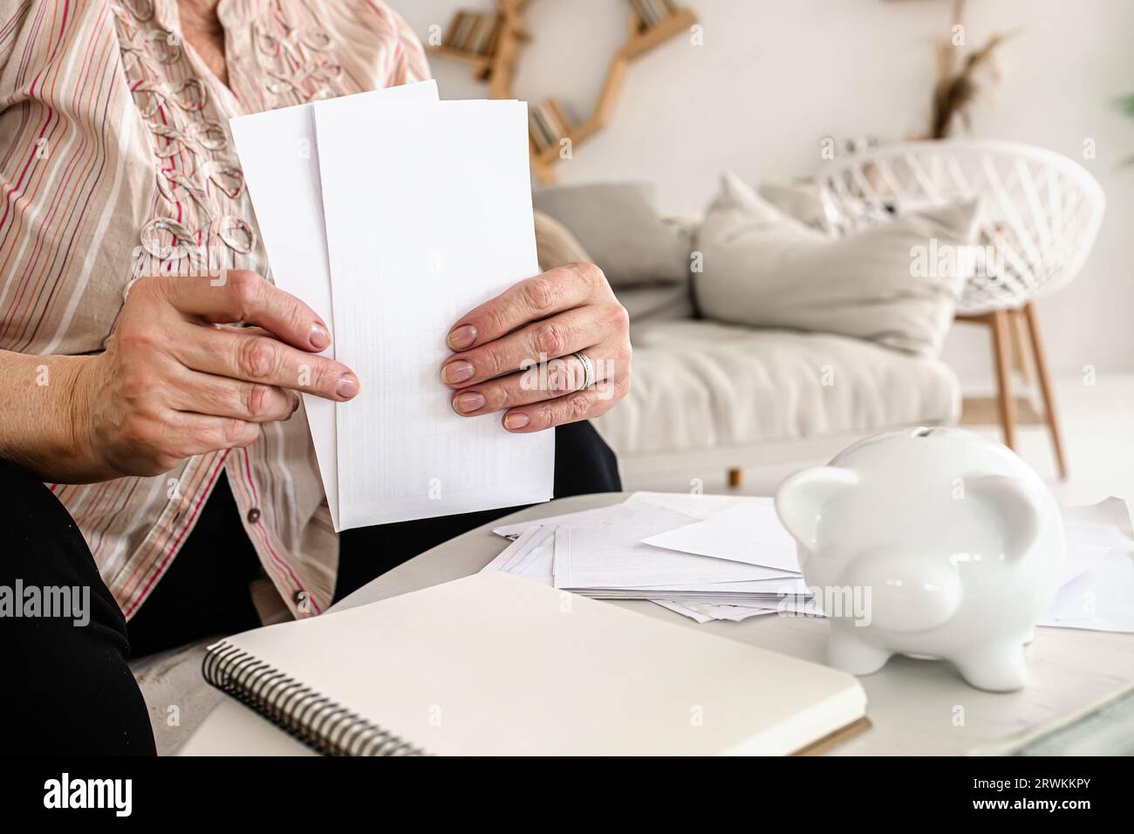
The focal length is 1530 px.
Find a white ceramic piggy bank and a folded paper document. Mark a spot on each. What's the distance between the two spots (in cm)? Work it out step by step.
White ceramic piggy bank: at (928, 550), depth ~ 69.4 cm
Folded paper document: at (401, 286), depth ~ 86.8 cm
Gap across the image ~ 29.1 cm
Depth gap = 86.8 - 69.4 = 17.4 cm
Distance = sqrt(gap across the image**2 + depth gap**2) = sqrt(29.1**2 + 17.4**2) = 33.9 cm
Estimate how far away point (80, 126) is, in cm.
102.9
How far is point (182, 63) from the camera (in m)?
1.10
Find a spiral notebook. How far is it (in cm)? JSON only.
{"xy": [526, 678], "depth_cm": 68.6}
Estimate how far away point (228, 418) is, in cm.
87.1
